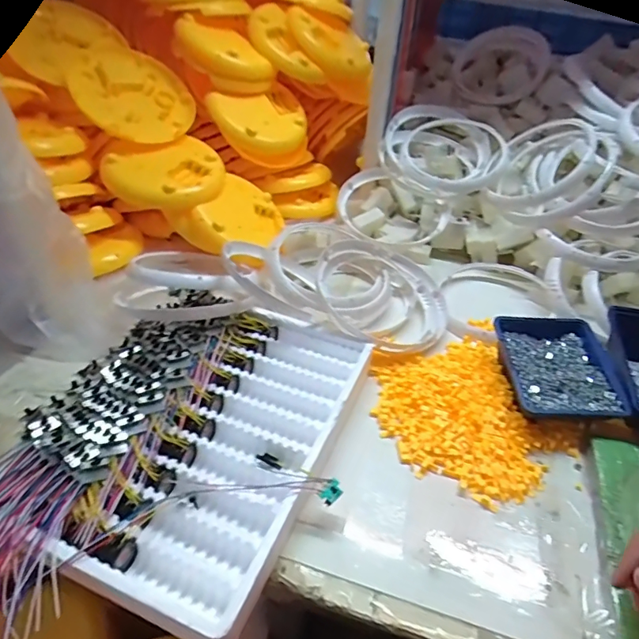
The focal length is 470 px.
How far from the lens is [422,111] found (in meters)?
0.83

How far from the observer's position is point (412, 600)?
0.38m

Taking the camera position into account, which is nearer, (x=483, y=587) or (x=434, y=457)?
(x=483, y=587)

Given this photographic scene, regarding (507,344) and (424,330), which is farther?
(424,330)

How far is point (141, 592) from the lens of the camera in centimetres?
34.1

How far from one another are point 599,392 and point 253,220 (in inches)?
22.07

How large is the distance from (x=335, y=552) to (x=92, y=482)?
217mm

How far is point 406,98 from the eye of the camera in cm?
92.4

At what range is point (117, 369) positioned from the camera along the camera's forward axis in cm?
49.7

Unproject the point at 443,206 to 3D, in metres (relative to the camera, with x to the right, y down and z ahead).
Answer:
(0.215, -0.196, 0.801)

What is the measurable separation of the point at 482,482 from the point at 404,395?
0.13 m

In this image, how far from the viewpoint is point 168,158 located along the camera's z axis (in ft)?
2.37

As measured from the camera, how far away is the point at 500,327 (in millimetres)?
575

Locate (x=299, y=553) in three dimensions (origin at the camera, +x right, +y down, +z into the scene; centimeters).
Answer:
(-1.7, 20.1, 40.5)

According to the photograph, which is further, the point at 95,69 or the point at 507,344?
the point at 95,69

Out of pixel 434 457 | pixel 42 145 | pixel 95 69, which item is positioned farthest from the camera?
pixel 95 69

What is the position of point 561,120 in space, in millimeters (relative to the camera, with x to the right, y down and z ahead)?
(391, -320, 736)

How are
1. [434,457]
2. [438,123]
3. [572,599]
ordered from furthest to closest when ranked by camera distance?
[438,123], [434,457], [572,599]

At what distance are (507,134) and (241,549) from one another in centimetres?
80.8

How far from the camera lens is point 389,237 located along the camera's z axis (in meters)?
0.79

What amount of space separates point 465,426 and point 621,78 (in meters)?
0.64

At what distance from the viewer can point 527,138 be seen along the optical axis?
30.90 inches

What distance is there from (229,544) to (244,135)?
0.62 m
